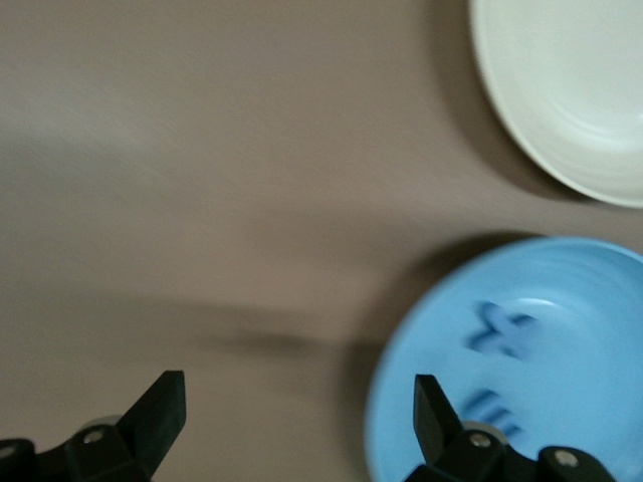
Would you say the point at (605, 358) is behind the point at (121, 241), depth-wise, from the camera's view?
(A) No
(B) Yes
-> (B)
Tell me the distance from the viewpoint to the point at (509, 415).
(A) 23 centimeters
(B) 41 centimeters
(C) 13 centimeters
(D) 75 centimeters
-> (A)
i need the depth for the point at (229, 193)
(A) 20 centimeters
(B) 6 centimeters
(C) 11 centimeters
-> (A)
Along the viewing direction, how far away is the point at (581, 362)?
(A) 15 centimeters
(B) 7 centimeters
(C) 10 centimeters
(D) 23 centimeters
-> (D)
